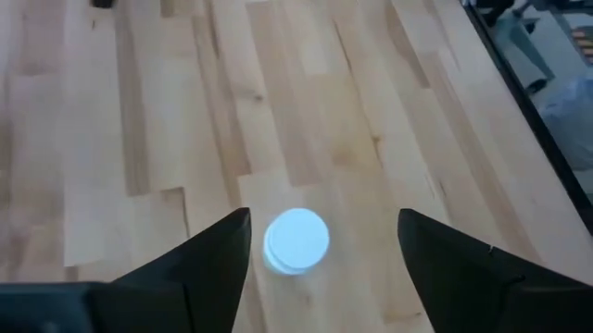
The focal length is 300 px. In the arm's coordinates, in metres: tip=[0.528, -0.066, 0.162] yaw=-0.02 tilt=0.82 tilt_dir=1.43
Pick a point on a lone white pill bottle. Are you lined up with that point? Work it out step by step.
Lone white pill bottle: pixel (297, 241)
Spot straight below the gripper: (301, 256)
Error right in the image ~ -0.003 m
Error up in the image ~ 0.009 m
Image right, in the arm's axes = (cos(yaw), sin(yaw)) = (cos(-0.02), sin(-0.02)) = (1.000, -0.020)
Image up, in the arm's axes = (-sin(yaw), cos(yaw)) = (0.020, 1.000)
Move = error right * image right + error up * image up = -0.003 * (1.000, -0.020) + 0.009 * (0.020, 1.000) = (-0.003, 0.009) m
Target = tip + move = (0.528, -0.066) + (-0.003, 0.009) = (0.525, -0.057) m
Distance to move = sqrt((-0.003)**2 + 0.009**2) = 0.009 m
Lined up (within 0.02 m)? 0.009 < 0.02, so yes
